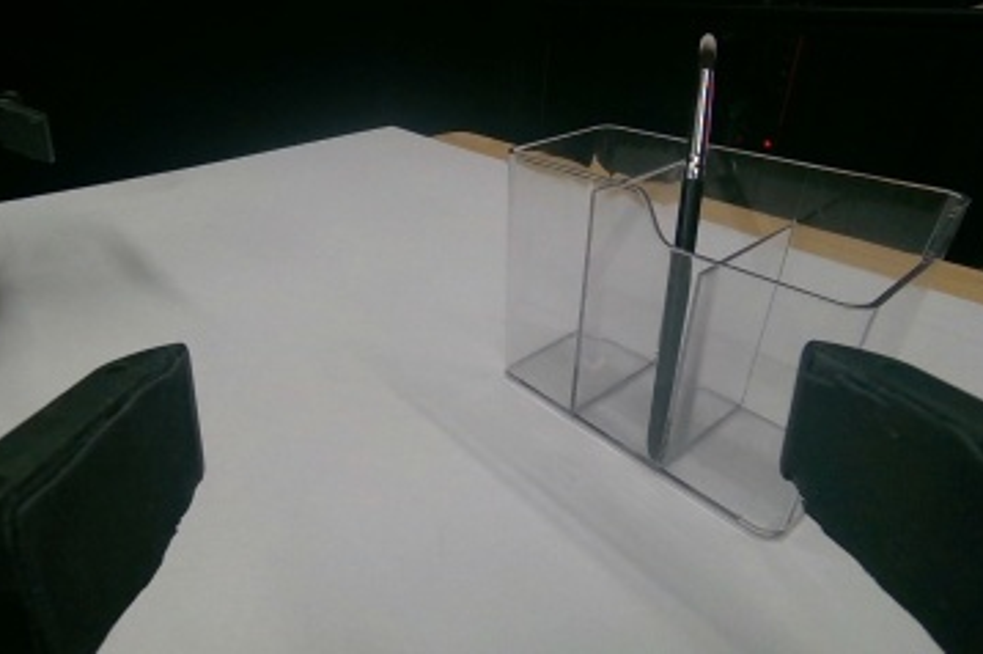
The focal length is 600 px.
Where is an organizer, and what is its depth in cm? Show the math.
Position in the image: (822, 237)
Edge pixels: (600, 432), (754, 156)
Size in the image = √((754 - 600)² + (432 - 156)²) = 316 px
True size ≈ 11.5 cm
Distance from the camera = focal length · true size / size in the image = 600 · 11.5 / 316 = 21.8 cm
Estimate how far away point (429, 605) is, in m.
0.178
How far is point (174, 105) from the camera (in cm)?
91.9
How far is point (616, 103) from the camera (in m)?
1.503
